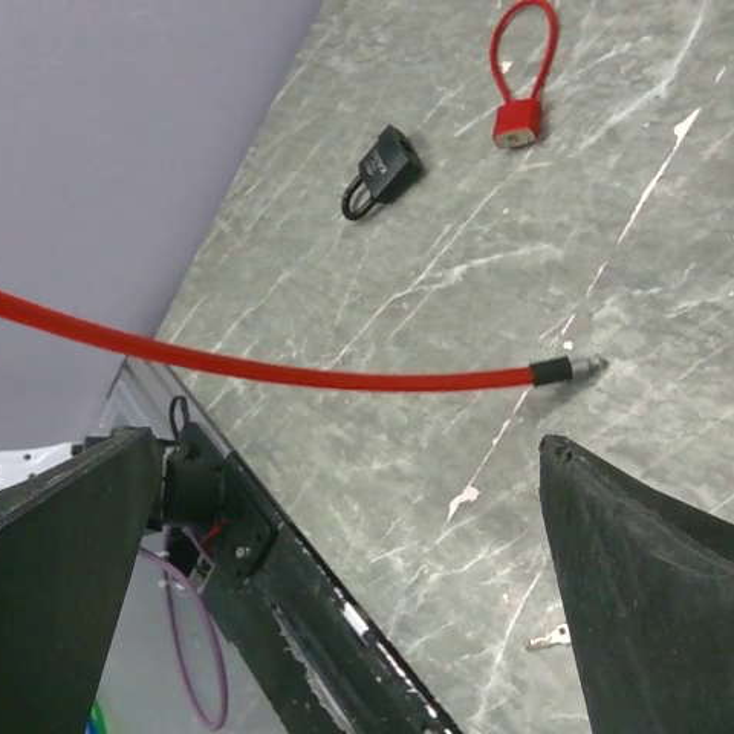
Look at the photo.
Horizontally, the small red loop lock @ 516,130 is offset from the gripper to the right.
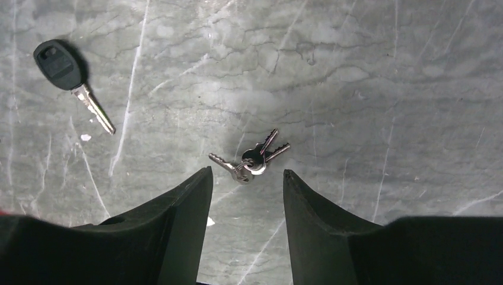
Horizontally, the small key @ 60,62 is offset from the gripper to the left.
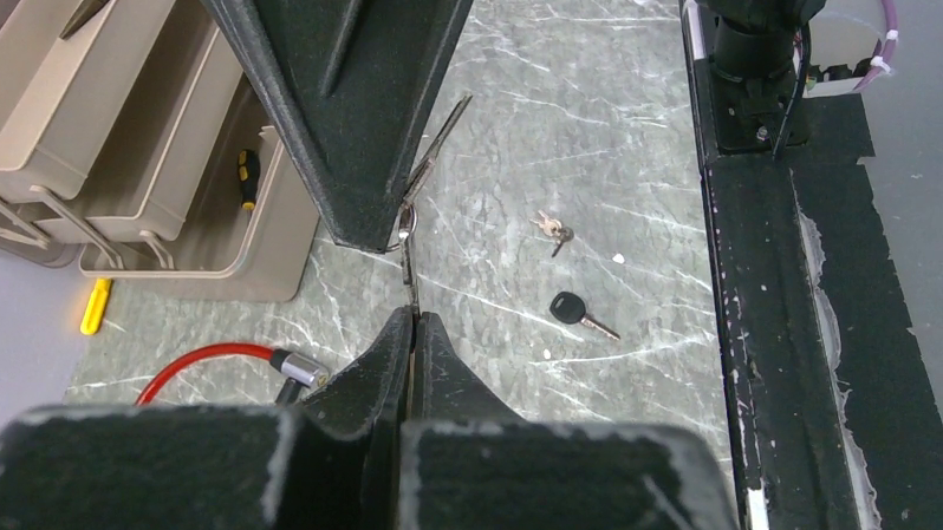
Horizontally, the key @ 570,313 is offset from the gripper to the right.
